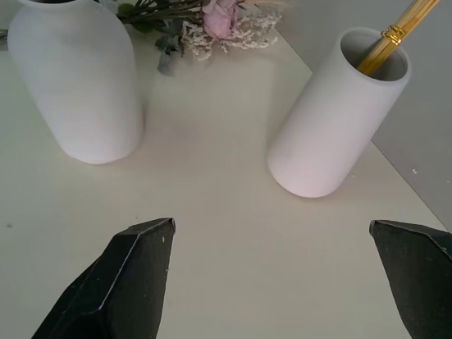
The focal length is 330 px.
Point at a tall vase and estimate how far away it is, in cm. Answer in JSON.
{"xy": [337, 115], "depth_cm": 22.5}
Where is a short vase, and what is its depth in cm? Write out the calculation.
Position in the image: (75, 78)
Edges: (27, 88), (136, 68)
Apparent size = sqrt((136 - 27)**2 + (88 - 68)**2) = 111 px
Real size ~ 7.4 cm
Distance from the camera = focal length * real size / apparent size = 330 * 7.4 / 111 = 22.0 cm
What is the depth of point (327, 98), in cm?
22.4
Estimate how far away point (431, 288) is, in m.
0.075
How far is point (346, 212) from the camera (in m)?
0.321
